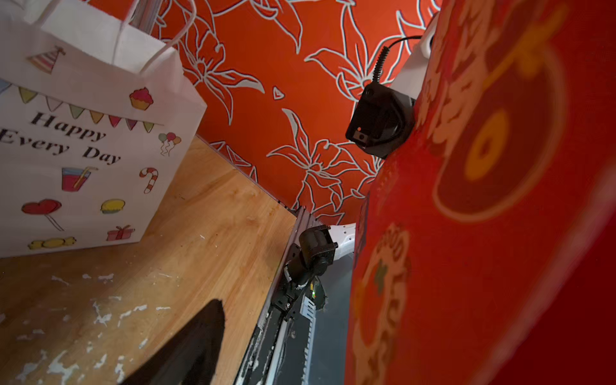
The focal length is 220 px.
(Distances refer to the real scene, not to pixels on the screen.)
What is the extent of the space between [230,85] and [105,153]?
1.778 feet

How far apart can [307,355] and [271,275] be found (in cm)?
16.6

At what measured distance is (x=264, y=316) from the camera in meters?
0.426

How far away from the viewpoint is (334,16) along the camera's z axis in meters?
0.603

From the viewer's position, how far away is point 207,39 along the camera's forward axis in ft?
2.229

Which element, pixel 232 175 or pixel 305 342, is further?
pixel 232 175

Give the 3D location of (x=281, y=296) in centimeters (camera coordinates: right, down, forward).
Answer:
(-6.7, 22.9, 47.9)

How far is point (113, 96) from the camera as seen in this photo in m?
0.225

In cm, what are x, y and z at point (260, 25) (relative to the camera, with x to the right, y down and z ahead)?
(-15.4, -44.9, 64.2)

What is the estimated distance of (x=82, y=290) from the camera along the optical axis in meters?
0.284

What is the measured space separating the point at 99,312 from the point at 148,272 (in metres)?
0.072

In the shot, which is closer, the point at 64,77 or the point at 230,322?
the point at 64,77

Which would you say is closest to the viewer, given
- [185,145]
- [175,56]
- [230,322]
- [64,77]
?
[64,77]

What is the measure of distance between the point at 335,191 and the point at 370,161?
160mm

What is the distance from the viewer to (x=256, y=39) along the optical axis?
0.657 metres

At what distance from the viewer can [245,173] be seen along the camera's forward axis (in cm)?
82.1

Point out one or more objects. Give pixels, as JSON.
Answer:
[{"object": "red bag", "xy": [500, 233]}]

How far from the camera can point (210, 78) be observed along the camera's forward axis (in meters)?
0.718
